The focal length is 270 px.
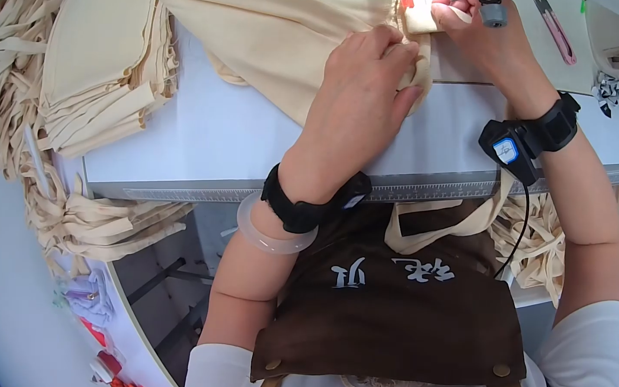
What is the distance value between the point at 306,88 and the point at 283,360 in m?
0.236

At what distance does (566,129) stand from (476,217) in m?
0.144

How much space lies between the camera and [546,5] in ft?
0.508

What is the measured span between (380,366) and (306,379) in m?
0.063

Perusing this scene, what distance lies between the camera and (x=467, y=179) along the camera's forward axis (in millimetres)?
243

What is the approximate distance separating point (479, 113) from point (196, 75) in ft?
1.046

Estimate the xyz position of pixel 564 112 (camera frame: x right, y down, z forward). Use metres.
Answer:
(0.193, -0.058, 0.126)

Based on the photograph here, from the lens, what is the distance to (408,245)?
30.9cm

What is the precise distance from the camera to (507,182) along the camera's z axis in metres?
0.219

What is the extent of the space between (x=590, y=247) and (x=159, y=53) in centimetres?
52.0

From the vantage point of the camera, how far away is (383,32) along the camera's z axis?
179mm

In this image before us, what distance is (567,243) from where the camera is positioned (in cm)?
19.7

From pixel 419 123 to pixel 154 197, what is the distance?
37.1 centimetres

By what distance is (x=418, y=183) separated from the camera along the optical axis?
257mm

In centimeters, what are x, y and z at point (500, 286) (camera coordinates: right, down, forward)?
(19.6, 10.5, 21.7)

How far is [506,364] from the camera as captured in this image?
0.435ft

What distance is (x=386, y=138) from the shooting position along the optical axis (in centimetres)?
19.4

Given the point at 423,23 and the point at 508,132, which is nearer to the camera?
the point at 508,132

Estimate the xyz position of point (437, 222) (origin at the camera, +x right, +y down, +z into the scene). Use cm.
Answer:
(19.8, 4.9, 38.2)
